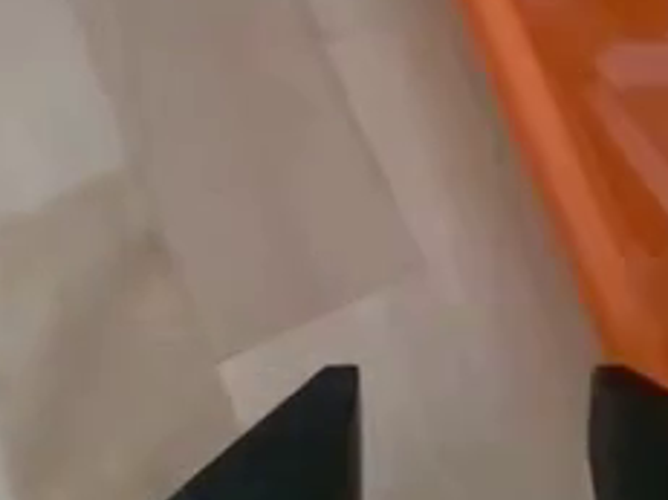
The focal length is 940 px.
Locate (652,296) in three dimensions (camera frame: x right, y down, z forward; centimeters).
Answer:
(6.0, 0.9, 17.2)

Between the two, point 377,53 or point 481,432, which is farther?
point 377,53

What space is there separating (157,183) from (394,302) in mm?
57

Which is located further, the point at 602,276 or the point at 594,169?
the point at 594,169

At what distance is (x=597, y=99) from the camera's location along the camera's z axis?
0.604 ft

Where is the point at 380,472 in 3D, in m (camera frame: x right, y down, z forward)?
(0.009, 0.043, 0.179)

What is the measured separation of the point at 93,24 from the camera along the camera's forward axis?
0.211 meters

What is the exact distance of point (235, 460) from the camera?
0.262 feet

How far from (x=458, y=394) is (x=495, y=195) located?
1.59 inches

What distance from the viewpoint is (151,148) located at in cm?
20.2

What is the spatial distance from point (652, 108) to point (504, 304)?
0.159ft

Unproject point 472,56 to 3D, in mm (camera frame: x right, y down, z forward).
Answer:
(29, -40, 194)

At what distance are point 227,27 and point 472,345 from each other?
0.087 meters

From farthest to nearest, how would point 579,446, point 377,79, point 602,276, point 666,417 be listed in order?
point 377,79 → point 579,446 → point 602,276 → point 666,417

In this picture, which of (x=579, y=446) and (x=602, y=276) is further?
(x=579, y=446)

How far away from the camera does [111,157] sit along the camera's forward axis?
0.667ft

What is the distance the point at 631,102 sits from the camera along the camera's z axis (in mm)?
183

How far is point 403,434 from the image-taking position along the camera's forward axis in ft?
0.590

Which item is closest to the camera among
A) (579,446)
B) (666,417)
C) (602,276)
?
(666,417)

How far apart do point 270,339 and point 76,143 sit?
0.061 metres

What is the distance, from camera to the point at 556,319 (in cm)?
17.9

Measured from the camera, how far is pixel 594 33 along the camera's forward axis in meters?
0.187

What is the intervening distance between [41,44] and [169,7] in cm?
3.0
